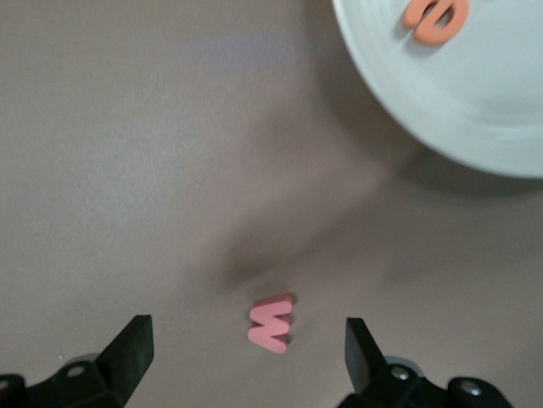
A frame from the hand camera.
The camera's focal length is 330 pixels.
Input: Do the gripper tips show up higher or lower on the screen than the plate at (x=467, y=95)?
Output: lower
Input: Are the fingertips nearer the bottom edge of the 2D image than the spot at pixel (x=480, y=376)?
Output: no
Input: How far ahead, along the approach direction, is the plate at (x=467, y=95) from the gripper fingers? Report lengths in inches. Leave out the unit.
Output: 0.3
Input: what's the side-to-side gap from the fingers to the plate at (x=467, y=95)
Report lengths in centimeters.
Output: right: 10.5
